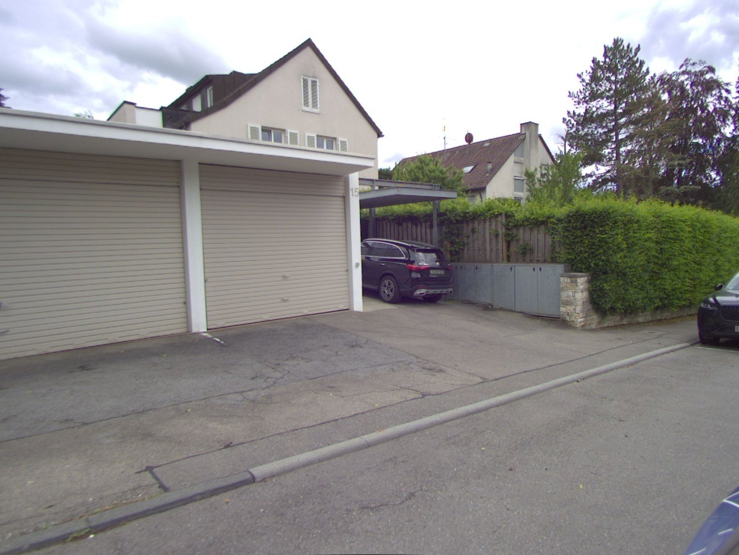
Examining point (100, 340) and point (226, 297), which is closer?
point (100, 340)

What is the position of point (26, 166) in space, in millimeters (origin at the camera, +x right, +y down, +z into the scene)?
(-5126, -1599, 6834)

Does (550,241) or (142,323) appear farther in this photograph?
(550,241)

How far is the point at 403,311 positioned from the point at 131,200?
612 centimetres

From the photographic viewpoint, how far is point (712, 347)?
9.17 m

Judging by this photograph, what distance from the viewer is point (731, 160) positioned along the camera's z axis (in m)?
39.5

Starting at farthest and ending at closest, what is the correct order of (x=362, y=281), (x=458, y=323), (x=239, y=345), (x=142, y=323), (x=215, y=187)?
(x=362, y=281), (x=458, y=323), (x=215, y=187), (x=142, y=323), (x=239, y=345)

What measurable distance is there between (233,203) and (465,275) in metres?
7.07

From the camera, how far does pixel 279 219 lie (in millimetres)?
9624

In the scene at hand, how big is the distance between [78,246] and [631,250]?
11.5 metres

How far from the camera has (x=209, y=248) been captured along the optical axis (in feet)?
28.5

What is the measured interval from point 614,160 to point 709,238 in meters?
24.6

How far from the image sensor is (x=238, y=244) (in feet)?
29.7

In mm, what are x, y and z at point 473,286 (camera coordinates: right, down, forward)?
(2970, 238, 13085)

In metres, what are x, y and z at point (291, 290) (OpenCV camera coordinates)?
(-1.67, 0.27, 9.87)

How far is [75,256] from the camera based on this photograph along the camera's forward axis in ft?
23.9

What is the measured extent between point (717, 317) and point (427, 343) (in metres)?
6.38

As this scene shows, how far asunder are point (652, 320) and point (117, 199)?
525 inches

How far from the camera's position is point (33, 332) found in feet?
22.9

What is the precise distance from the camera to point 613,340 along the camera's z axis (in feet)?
30.0

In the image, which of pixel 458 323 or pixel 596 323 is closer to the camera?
pixel 458 323

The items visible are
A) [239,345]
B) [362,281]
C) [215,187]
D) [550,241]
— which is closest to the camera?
[239,345]

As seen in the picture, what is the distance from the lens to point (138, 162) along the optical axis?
7820mm
